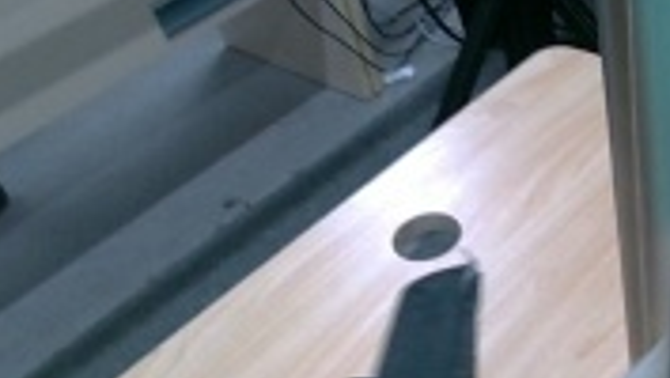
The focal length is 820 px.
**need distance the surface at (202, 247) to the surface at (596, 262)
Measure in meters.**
roughly 1.23 m

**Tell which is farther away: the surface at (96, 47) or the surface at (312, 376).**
the surface at (96, 47)

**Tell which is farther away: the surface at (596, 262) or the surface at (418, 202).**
the surface at (418, 202)

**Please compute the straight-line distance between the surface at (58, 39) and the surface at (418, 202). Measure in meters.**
roughly 1.03 m

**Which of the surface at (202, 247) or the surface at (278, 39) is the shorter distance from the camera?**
the surface at (202, 247)

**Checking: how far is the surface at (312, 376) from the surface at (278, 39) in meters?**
roughly 1.62 m

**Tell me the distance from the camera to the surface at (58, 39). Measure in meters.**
roughly 1.48 m

